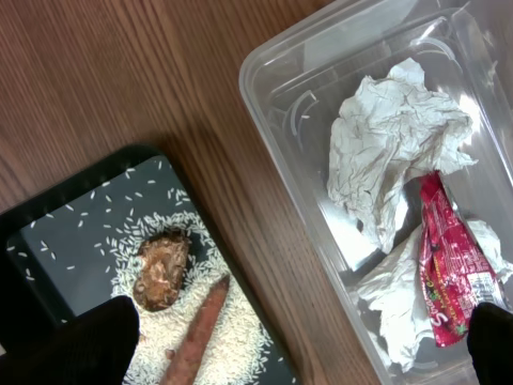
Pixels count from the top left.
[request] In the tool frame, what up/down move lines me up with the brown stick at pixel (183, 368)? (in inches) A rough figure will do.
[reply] Down 7 in
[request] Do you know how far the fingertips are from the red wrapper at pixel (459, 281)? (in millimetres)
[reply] Approx. 219 mm
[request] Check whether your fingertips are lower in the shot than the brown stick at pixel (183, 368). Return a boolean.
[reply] False
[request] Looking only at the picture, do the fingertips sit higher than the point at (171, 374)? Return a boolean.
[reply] True
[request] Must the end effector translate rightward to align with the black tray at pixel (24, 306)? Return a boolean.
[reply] False
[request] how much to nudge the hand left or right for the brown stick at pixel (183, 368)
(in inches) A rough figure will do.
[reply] Left 4 in
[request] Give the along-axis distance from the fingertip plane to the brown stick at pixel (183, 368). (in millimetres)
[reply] Approx. 123 mm
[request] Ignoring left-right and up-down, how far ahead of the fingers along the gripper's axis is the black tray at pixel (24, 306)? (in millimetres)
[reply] Approx. 152 mm
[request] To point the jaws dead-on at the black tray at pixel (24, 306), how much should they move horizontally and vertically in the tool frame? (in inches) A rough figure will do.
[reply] Left 10 in; down 6 in
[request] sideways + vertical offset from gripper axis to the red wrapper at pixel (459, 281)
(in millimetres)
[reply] Right 122 mm; down 110 mm
